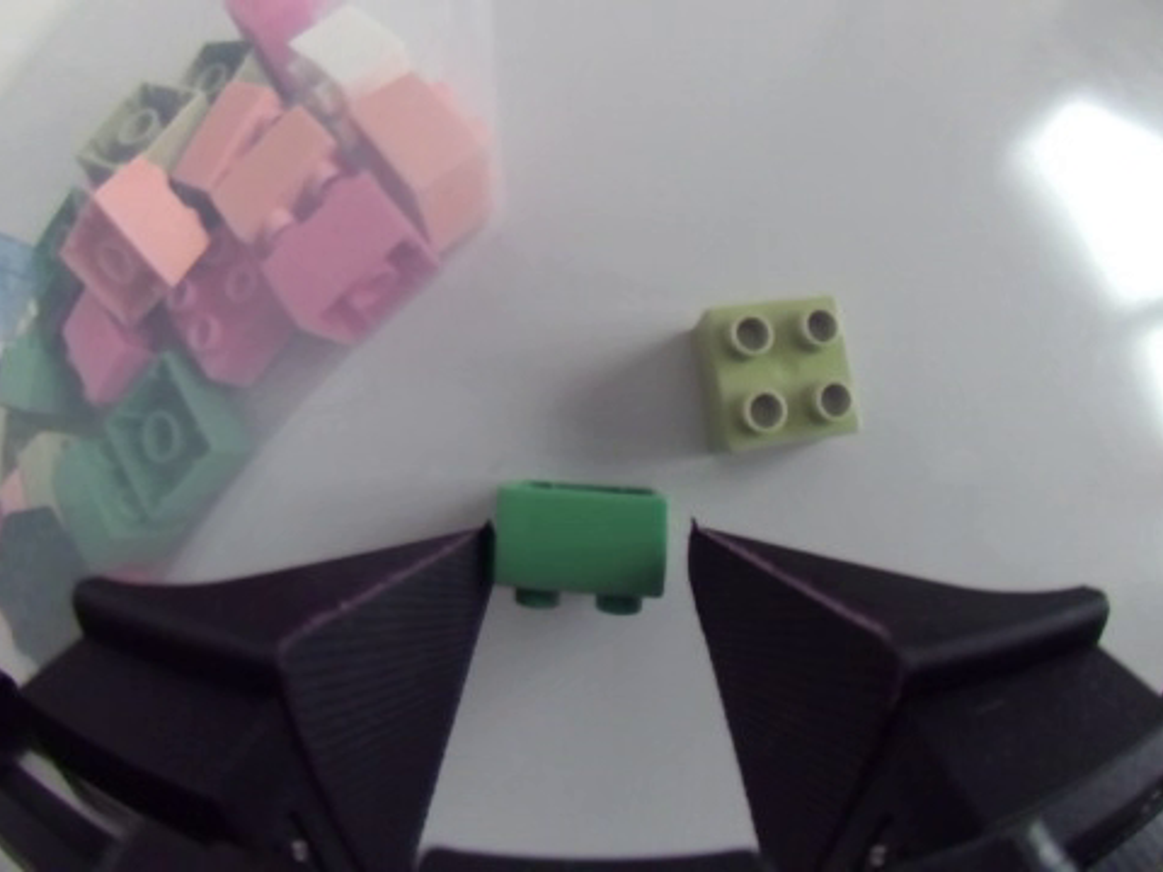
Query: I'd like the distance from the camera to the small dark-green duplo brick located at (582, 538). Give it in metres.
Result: The depth is 0.096 metres.
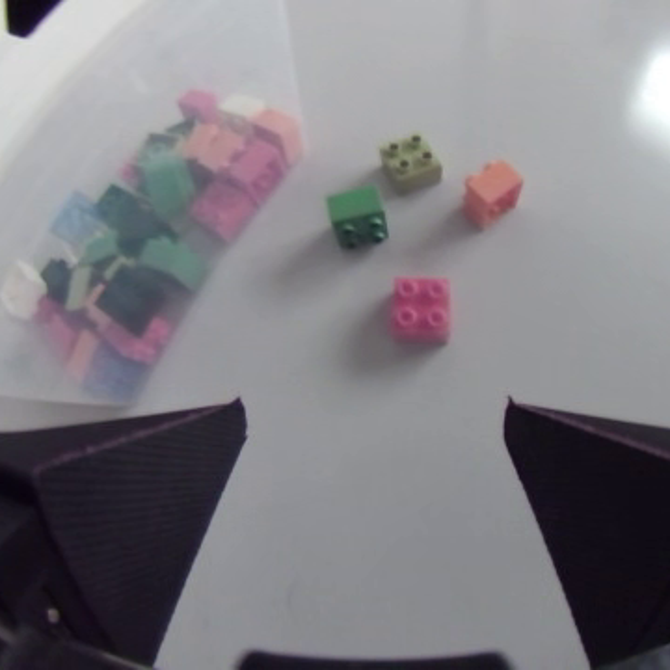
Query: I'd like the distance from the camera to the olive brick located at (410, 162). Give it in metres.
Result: The depth is 0.255 metres.
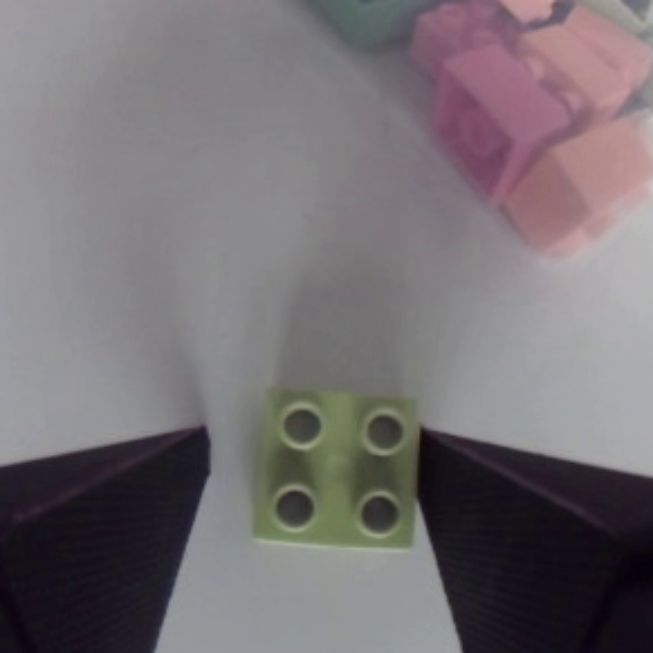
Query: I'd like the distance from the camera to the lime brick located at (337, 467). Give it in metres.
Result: The depth is 0.095 metres.
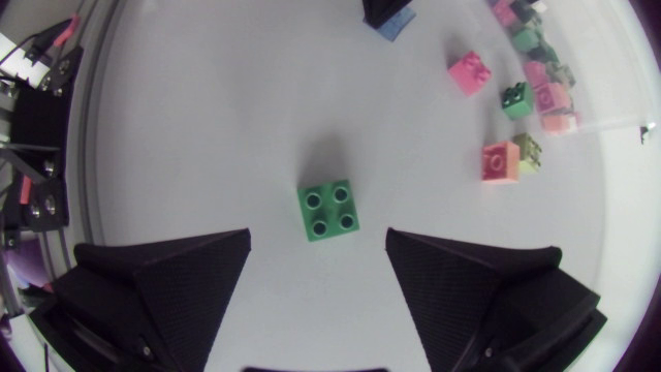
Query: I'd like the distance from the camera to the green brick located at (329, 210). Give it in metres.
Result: The depth is 0.135 metres.
